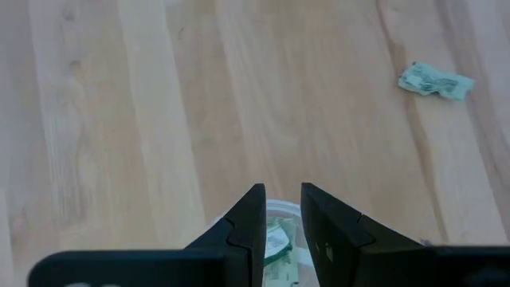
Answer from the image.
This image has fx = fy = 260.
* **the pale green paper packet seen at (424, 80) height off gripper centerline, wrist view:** Up 3.5 cm.
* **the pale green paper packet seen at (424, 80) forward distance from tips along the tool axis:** 11.8 cm.
